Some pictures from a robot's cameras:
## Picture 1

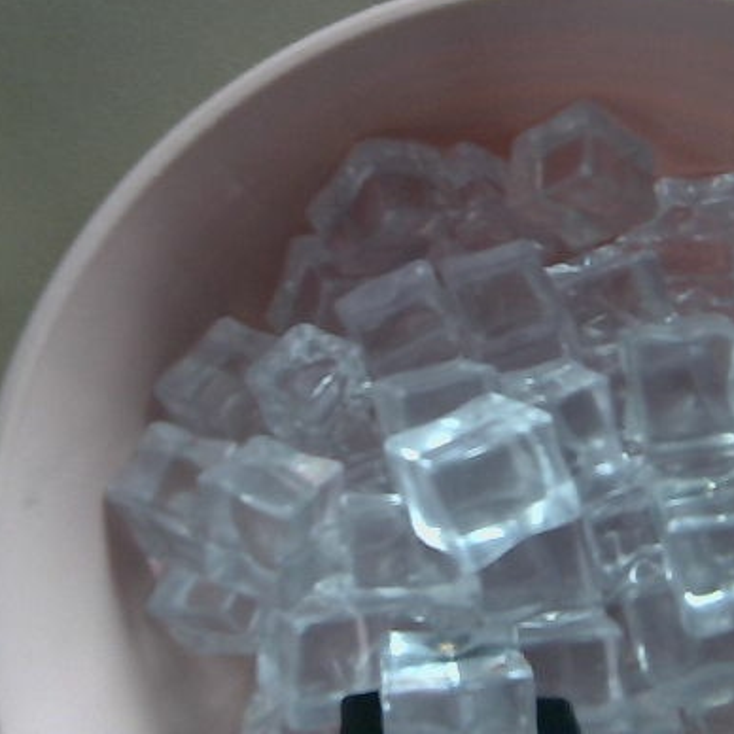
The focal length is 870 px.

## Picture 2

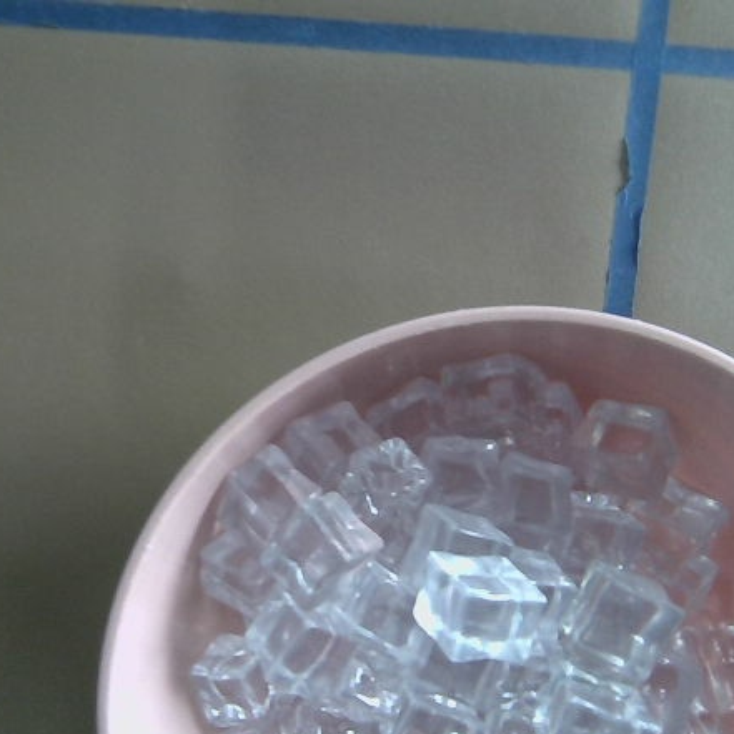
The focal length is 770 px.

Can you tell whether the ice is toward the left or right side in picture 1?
right

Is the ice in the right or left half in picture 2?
right

